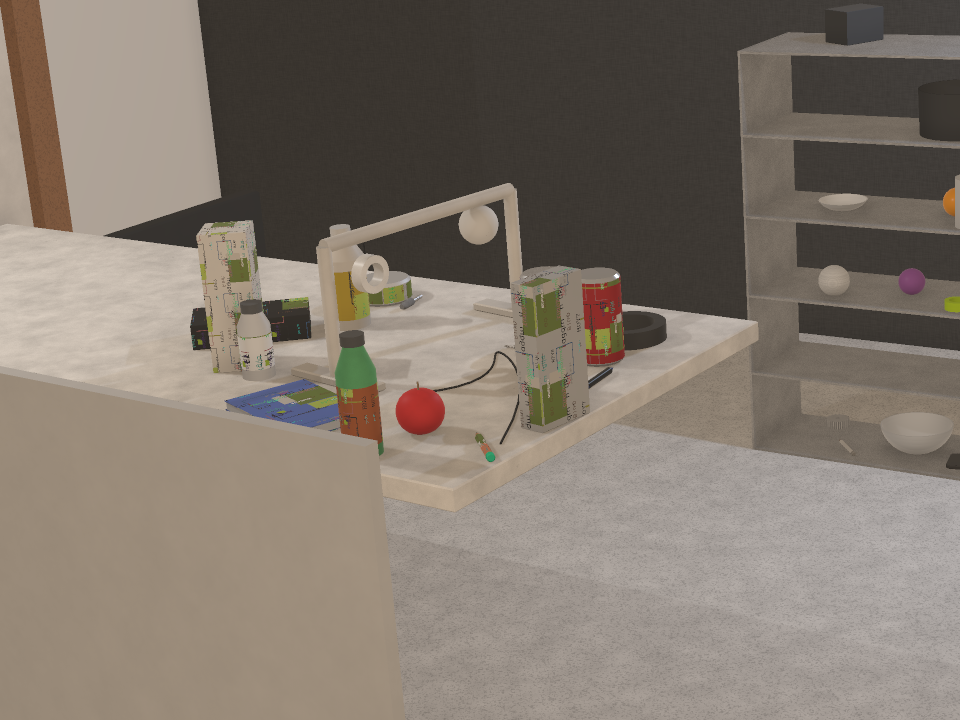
Q1. Please report the distance between the lens and the box at pixel (550, 348). Round it. Spell it out.
A1. eight feet

Q2. Estimate how far from the lens the surface at (818, 349) is. Round it. Spell it out.
A2. fourteen feet

Q3. So how far away from us is the ball at pixel (478, 225) in this picture? Round it. Spell it out.
A3. nine feet

Q4. The surface at (346, 358) closer than 20 feet to the lens?
A4. yep

Q5. So how far away from us is the surface at (355, 256) in this picture? Round it. Spell it out.
A5. nine feet

Q6. How far is the surface at (563, 408) from me, looking through this camera? Round it. Spell it out.
A6. eight feet

Q7. I'd like to know which is nearer the camera: the surface at (498, 210) or the surface at (379, 289).
A7. the surface at (379, 289)

